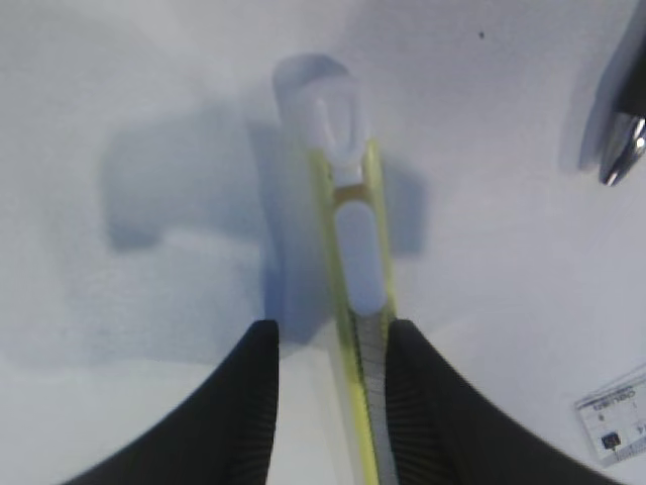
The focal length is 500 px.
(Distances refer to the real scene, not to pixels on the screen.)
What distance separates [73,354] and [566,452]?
144mm

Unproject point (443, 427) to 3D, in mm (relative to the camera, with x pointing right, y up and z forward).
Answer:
(18, -30, 75)

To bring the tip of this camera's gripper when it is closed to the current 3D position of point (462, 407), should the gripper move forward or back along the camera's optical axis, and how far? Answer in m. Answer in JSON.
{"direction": "back", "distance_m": 0.040}

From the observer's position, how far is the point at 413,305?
5.08 inches

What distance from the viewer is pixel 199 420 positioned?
7.7 centimetres

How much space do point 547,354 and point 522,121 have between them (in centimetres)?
6.7

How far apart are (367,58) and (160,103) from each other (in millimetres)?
45

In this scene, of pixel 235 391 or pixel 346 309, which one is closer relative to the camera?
pixel 235 391

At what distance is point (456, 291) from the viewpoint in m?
0.129

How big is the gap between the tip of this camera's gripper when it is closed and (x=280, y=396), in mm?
24

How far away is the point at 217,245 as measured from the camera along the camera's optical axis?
0.117 meters

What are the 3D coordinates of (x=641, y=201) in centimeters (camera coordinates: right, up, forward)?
(8.0, 0.6, 12.6)

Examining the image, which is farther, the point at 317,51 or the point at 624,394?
the point at 624,394

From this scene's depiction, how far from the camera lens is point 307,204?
0.116m

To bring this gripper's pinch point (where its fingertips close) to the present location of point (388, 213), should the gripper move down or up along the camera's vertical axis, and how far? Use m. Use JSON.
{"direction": "up", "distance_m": 0.035}

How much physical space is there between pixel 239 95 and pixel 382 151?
3.4 centimetres

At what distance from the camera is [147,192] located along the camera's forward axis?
0.111 m

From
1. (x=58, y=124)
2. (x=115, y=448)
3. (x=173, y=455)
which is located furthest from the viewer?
(x=115, y=448)

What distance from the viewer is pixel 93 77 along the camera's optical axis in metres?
0.102

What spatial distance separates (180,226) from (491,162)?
0.074 m

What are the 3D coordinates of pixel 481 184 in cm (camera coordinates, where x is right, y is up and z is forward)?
(3.8, 1.0, 11.9)

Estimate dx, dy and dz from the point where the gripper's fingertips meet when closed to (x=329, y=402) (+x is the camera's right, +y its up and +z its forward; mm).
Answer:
(-1, -17, 16)

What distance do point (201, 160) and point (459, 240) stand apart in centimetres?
6.5

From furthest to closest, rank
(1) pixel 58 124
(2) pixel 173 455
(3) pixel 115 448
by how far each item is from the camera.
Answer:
(3) pixel 115 448 > (1) pixel 58 124 > (2) pixel 173 455

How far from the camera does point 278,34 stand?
0.103 m

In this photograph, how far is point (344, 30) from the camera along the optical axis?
0.341 ft
